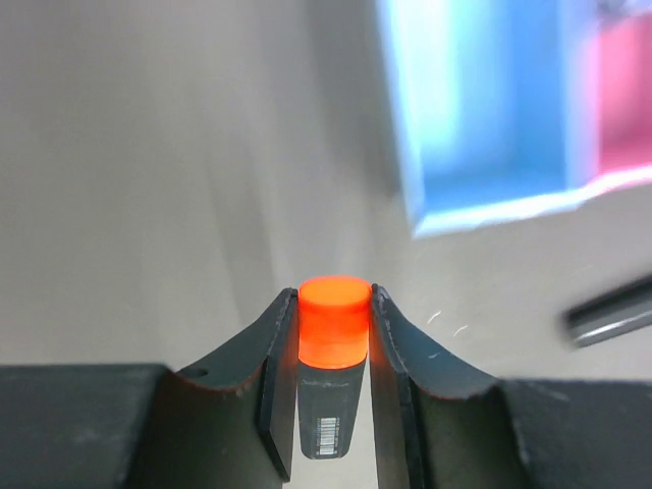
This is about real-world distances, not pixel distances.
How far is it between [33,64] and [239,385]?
24.6cm

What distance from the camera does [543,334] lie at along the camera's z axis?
270mm

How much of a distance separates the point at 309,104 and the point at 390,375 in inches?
7.20

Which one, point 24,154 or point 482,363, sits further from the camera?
point 482,363

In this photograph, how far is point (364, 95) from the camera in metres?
0.227

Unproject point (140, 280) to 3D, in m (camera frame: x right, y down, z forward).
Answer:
(-0.120, 0.022, 0.248)

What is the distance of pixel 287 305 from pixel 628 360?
0.280 meters

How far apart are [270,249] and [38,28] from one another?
0.172 metres

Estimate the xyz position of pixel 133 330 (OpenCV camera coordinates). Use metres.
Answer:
(-0.128, 0.055, 0.257)

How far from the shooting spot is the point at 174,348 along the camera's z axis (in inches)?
10.29

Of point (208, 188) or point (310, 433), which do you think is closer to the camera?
point (310, 433)

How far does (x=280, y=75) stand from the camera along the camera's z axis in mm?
222

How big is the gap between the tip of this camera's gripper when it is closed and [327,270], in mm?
103

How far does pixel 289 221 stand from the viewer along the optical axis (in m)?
0.243

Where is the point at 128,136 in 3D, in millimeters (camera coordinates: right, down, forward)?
(-116, -63, 227)

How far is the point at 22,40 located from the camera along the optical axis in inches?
8.35

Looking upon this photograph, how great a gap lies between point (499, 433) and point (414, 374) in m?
0.035

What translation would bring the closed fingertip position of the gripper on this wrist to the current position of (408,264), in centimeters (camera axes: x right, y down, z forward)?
(4.8, -0.7, 10.4)

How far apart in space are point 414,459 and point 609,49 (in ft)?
0.848

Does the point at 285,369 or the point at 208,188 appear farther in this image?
the point at 208,188

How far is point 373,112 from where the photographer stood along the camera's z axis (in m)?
0.229

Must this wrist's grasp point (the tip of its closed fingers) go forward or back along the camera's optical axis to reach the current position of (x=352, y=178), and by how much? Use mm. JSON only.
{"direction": "forward", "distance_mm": 89}

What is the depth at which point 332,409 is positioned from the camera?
14.5 centimetres

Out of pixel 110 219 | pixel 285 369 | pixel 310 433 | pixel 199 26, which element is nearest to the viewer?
pixel 285 369

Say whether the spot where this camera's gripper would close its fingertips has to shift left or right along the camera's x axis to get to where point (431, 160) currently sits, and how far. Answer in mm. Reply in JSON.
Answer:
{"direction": "right", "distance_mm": 58}

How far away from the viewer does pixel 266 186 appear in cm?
23.7

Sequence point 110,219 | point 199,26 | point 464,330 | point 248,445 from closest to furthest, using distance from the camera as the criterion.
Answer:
point 248,445, point 199,26, point 110,219, point 464,330
